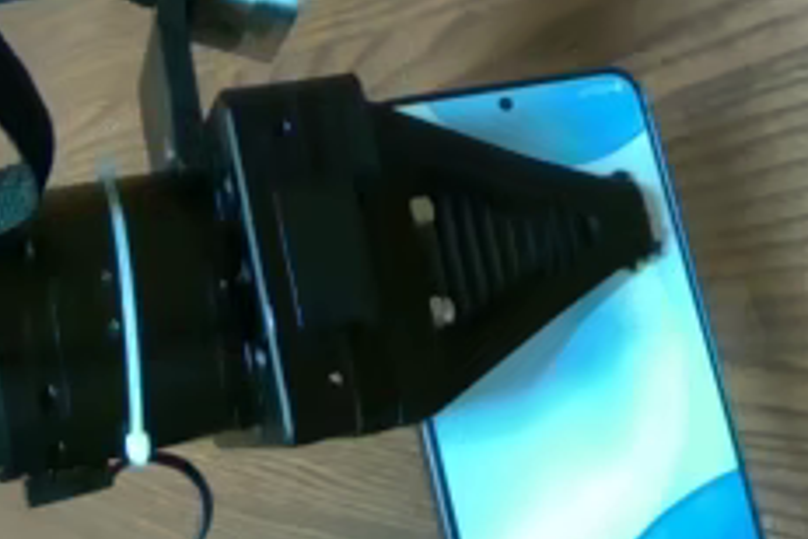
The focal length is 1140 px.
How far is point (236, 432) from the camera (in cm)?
22.8
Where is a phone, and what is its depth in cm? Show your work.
Position in the image: (592, 491)
Edge pixels: (432, 466), (722, 401)
Span in the image = sqrt((722 - 432)^2 + (466 - 401)^2) = 297 px
Physical span ≈ 7.1 cm
Depth = focal length * physical span / span in the image = 1140 * 7.1 / 297 = 27.3 cm
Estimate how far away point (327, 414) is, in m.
0.205
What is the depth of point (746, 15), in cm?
33.1
